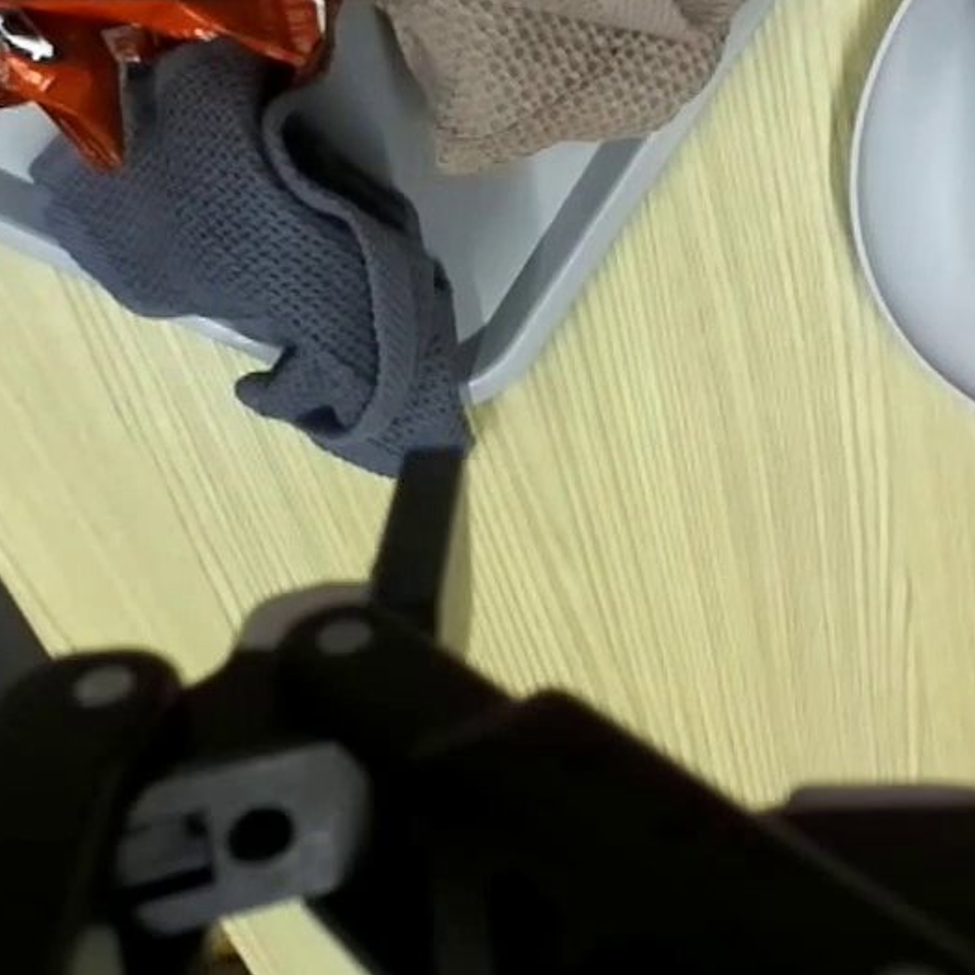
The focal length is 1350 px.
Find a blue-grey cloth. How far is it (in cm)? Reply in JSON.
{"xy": [234, 232], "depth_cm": 42.0}
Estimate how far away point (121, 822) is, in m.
0.09
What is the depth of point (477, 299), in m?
0.52
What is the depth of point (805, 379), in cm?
54.3
